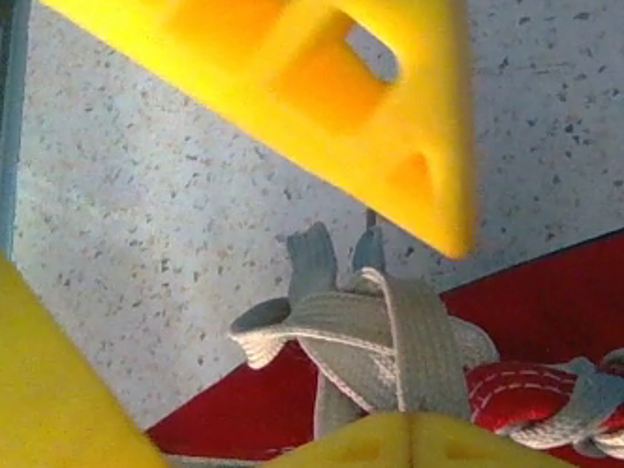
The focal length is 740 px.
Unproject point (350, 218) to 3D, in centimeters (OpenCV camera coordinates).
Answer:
(1.3, -0.5, 23.5)

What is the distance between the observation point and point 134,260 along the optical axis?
0.950ft

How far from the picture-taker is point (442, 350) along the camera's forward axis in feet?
0.338

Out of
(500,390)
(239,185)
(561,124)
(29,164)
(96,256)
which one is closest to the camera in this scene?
(500,390)

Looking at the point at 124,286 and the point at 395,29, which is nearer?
the point at 395,29

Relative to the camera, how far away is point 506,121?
212 mm

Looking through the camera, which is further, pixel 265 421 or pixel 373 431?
pixel 265 421

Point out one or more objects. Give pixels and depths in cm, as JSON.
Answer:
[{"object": "knot", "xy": [373, 350], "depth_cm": 12.3}]

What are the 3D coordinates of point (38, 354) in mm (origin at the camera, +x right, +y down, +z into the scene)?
(-47, 20, 135)

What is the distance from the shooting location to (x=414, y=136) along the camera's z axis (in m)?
0.077

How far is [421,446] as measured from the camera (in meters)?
0.080

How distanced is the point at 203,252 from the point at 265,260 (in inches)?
1.16

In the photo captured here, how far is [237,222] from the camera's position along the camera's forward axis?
0.264 metres

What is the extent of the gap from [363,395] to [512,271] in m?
0.057

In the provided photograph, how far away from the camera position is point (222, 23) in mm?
70

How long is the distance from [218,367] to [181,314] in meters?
0.028

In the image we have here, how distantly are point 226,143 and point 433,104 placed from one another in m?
0.213

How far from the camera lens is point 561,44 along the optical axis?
8.25 inches
